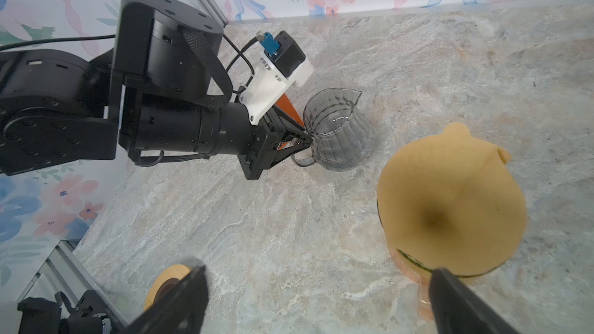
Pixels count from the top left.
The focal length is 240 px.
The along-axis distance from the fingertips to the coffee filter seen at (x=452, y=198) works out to 10.5 cm.
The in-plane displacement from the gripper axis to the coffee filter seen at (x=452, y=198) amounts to 12.1 cm to the right and 4.6 cm down.
